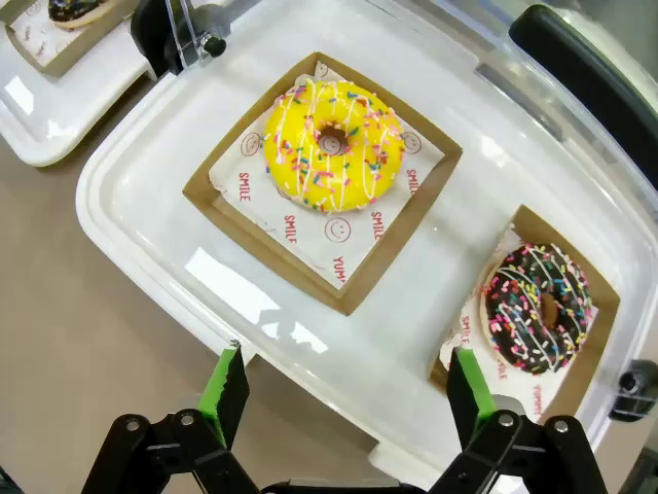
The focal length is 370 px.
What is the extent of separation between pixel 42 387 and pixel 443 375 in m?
0.304

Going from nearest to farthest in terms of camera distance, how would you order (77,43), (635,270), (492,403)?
(492,403), (77,43), (635,270)

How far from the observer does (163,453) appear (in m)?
0.093

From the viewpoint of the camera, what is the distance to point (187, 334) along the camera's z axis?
0.786 feet

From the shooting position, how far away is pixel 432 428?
0.780 ft

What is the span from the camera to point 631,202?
0.279 m

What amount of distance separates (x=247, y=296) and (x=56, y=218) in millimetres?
172

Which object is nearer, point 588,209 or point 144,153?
point 144,153

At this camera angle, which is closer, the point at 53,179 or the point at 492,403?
the point at 492,403

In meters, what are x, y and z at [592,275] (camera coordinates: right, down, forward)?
(0.211, 0.015, 0.249)

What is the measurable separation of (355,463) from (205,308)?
15.0 cm

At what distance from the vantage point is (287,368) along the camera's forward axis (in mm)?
225

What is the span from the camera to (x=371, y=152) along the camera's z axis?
0.756ft

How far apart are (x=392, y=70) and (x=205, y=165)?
165 mm

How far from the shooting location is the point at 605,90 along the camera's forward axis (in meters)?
0.070

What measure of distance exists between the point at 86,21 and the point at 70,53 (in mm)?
45

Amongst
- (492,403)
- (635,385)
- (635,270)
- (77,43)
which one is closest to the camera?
(492,403)

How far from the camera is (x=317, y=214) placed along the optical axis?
252 millimetres

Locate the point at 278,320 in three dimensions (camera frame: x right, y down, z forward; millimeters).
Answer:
(-34, 42, 240)

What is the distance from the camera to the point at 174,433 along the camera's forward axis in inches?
3.72

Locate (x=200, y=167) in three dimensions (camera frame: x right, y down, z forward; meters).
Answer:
(-0.081, -0.056, 0.221)

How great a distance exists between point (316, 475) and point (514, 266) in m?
0.200

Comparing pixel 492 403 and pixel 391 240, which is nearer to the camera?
pixel 492 403
